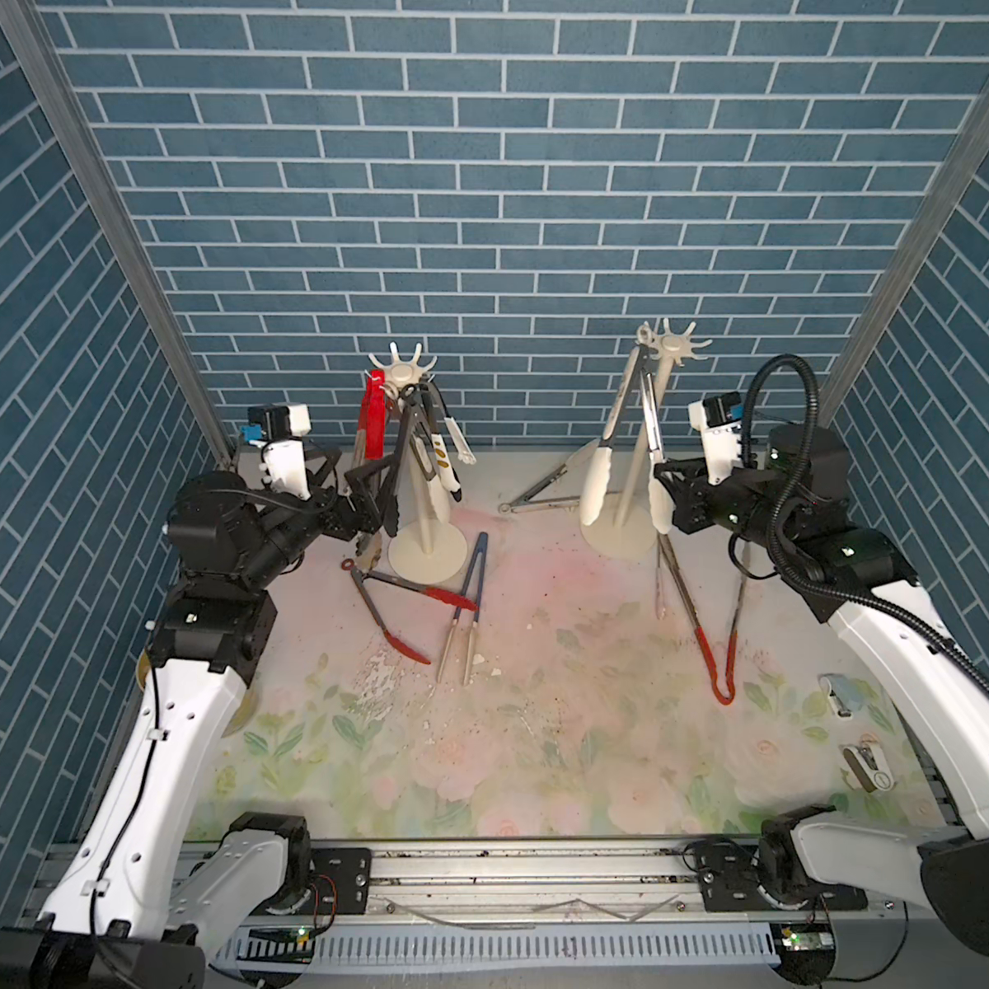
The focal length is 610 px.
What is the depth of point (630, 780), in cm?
83.3
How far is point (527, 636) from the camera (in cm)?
97.6
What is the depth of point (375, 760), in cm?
84.9
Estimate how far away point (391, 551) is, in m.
1.071
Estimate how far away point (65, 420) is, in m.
0.805
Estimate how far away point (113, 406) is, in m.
0.919
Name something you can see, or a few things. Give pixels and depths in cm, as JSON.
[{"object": "blue wooden tip tongs", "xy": [482, 538], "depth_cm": 108.1}, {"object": "steel tongs red handles", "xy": [727, 696], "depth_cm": 90.2}, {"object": "small grey clip", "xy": [861, 768], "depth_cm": 82.2}, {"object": "red tip grey tongs", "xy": [451, 598], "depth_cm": 99.9}]
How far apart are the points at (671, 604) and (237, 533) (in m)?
0.726
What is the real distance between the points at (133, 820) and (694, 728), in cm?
71.9
